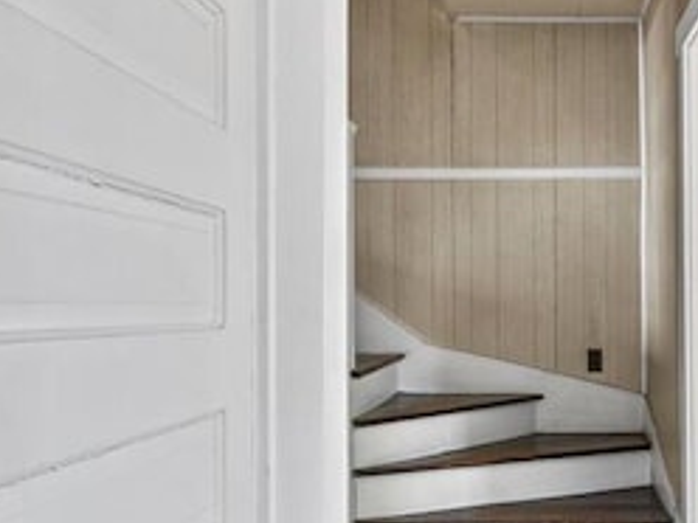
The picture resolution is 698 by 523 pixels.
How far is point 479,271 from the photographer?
15.4 feet

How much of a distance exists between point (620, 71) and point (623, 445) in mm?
1725

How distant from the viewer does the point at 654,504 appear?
11.5ft

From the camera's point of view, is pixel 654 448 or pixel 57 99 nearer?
pixel 57 99

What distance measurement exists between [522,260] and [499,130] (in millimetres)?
601

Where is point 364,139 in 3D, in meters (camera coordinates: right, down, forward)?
(0.09, -0.55, 4.74)

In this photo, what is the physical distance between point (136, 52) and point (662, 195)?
9.68 feet

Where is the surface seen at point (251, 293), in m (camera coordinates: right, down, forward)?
(-0.13, 0.05, 1.55)

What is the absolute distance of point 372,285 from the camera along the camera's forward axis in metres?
4.78

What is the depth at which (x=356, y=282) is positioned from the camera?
4777mm

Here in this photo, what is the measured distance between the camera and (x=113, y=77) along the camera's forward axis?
113 cm

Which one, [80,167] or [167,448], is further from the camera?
[167,448]

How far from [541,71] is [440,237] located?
2.91 feet

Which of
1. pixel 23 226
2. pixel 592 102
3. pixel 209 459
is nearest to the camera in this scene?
pixel 23 226

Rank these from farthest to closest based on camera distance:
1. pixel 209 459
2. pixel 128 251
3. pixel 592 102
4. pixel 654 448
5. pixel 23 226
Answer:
pixel 592 102 > pixel 654 448 > pixel 209 459 > pixel 128 251 > pixel 23 226

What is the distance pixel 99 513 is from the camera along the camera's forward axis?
1.08m

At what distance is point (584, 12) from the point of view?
441cm

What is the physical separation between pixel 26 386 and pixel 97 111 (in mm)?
296

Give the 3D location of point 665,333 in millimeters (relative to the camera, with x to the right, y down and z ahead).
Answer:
(1193, 269, 3690)

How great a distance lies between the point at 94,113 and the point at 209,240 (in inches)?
13.6

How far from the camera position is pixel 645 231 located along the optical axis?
4434 millimetres

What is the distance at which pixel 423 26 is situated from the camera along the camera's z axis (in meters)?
4.66

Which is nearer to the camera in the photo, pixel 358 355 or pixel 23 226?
pixel 23 226
